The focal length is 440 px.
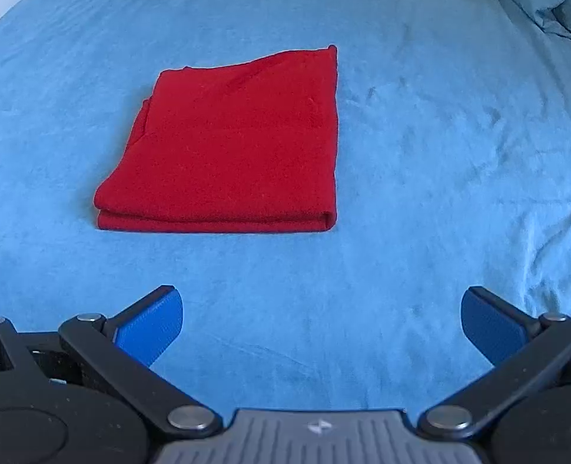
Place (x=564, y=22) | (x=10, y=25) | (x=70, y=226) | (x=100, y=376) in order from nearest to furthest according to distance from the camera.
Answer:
1. (x=100, y=376)
2. (x=70, y=226)
3. (x=564, y=22)
4. (x=10, y=25)

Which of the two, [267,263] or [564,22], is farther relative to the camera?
[564,22]

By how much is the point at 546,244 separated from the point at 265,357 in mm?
266

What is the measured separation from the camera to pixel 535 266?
33.7 cm

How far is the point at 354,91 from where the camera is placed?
0.53 m

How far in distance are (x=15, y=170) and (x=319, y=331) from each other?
459 millimetres

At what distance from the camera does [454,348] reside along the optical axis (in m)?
0.30

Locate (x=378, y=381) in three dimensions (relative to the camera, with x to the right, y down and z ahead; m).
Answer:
(0.064, 0.108, 0.296)

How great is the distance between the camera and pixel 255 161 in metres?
0.42

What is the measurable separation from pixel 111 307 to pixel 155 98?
28.1cm

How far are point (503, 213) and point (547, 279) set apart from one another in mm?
81

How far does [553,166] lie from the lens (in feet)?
1.34

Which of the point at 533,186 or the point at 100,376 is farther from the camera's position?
the point at 533,186

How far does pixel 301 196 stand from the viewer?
388 millimetres

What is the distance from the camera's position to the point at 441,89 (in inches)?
20.35

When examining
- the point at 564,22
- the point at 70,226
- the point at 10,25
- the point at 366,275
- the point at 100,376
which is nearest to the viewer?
the point at 100,376

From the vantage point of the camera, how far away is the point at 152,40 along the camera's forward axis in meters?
0.70

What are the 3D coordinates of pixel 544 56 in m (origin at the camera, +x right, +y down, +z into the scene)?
(0.392, -0.264, 0.542)

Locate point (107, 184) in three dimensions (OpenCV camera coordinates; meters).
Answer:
(-0.183, -0.046, 0.420)

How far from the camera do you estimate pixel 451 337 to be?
12.18 inches

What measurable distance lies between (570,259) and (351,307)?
207 mm

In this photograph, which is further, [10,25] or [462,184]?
[10,25]

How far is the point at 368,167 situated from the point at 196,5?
23.34 inches
